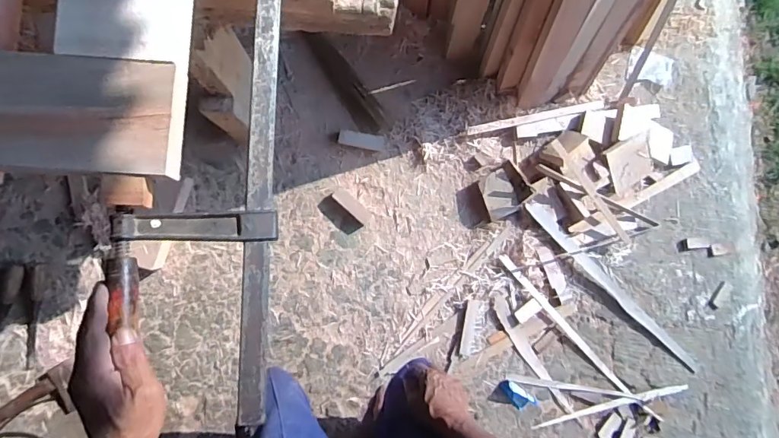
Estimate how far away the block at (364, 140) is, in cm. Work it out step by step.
Endpoints: (337, 136), (385, 145)
Real size ≈ 13.0 cm
Apparent size = √((385 − 337)² + (145 − 136)²) = 49 px
Focal length ≈ 460 px
Distance from the camera = focal length × real size ÷ apparent size = 460 × 13.0 ÷ 49 = 122.0 cm
